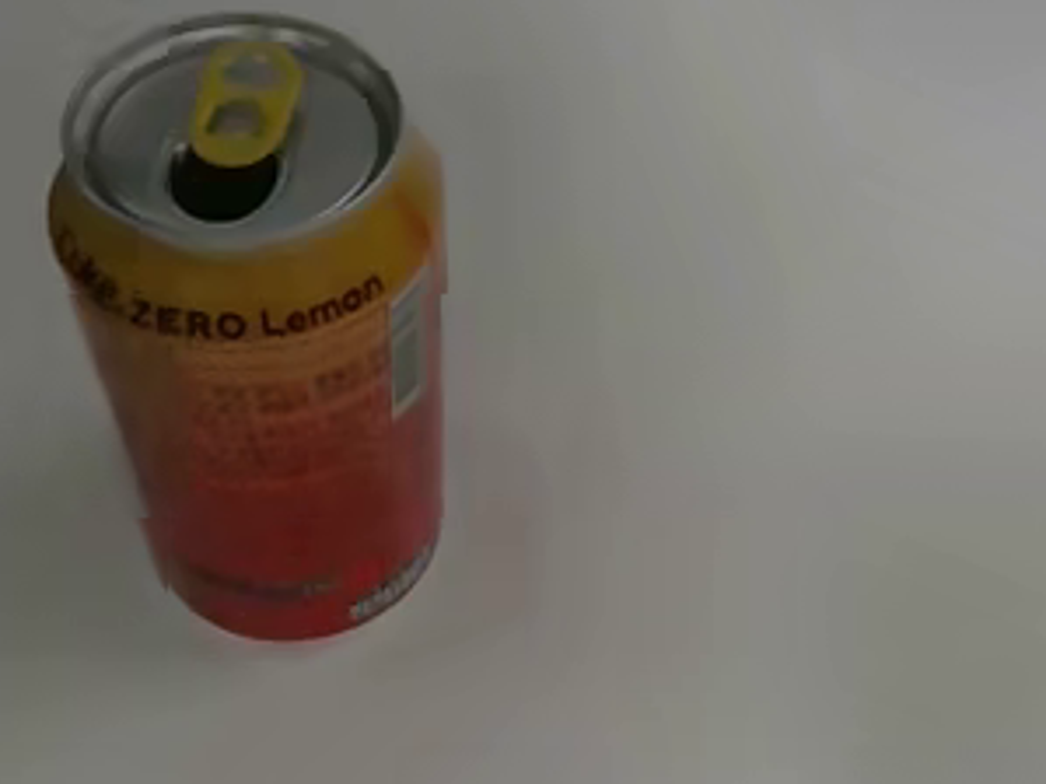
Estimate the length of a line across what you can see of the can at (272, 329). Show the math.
Physical size ≈ 6.0 cm
Endpoints: (85, 329), (439, 329)
Apparent size = 439 - 85 = 354 px
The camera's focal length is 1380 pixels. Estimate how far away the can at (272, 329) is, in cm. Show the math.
Depth = focal length × physical size / apparent size = 1380 × 6.0 / 354 = 23.4 cm
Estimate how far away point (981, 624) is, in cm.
32.3
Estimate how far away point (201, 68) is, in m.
0.23
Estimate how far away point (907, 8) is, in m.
0.45
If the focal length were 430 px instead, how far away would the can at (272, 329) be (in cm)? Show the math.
Depth = focal length × physical size / apparent size = 430 × 6.0 / 354 = 7.3 cm
